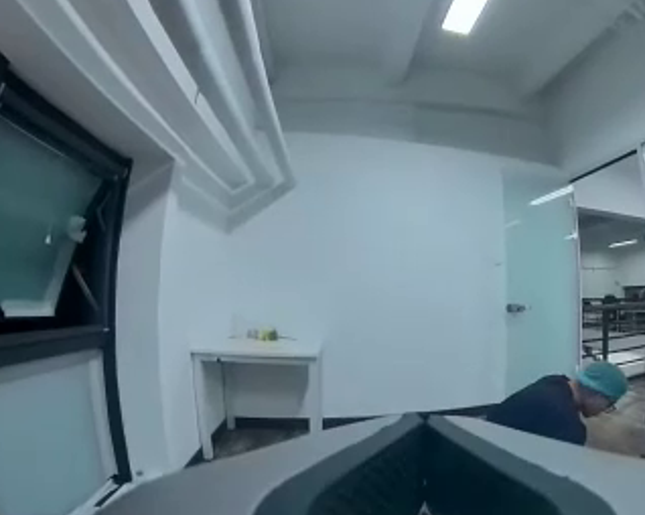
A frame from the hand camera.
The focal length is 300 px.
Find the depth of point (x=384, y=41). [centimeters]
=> 263cm
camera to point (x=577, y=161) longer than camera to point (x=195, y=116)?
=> yes
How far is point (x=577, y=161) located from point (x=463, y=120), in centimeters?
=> 135cm
